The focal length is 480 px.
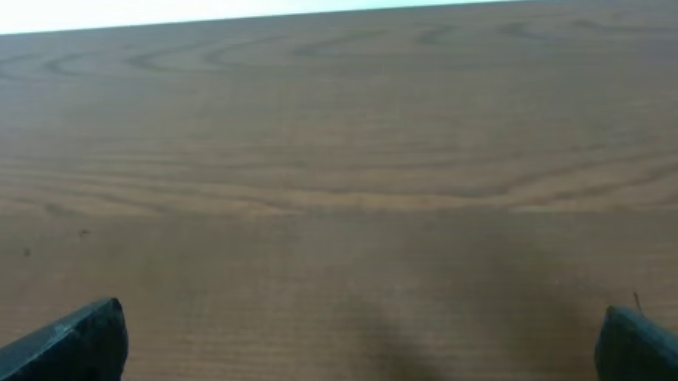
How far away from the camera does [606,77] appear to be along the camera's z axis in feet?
1.34

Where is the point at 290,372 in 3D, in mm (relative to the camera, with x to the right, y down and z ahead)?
(-25, 94, 253)

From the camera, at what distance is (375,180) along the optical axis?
1.150 feet

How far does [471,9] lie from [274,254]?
0.40m

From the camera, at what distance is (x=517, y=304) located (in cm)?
26.2

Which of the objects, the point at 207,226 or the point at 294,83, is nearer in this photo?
the point at 207,226

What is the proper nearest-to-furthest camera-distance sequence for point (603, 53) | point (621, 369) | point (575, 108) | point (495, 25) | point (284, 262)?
1. point (621, 369)
2. point (284, 262)
3. point (575, 108)
4. point (603, 53)
5. point (495, 25)

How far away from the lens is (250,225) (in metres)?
0.33

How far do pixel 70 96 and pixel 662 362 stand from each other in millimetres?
557

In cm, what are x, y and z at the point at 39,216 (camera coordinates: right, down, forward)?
(-22.5, 1.9, 37.1)

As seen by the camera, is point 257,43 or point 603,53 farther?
point 257,43

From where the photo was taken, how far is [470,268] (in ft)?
0.93

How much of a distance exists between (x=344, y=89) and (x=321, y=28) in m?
0.14

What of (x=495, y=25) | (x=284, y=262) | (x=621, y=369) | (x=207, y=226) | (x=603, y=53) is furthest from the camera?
(x=495, y=25)

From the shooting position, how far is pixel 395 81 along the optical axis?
0.45 m

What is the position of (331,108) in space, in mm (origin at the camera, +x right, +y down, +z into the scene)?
(-6, -74, 427)

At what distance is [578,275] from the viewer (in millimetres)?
270

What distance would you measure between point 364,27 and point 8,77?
16.34 inches

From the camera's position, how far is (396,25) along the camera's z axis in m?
0.53

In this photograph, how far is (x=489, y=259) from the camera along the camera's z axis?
28.6 centimetres

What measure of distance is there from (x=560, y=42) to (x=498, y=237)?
0.897ft

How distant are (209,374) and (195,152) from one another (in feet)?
0.66

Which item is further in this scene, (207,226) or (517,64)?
(517,64)
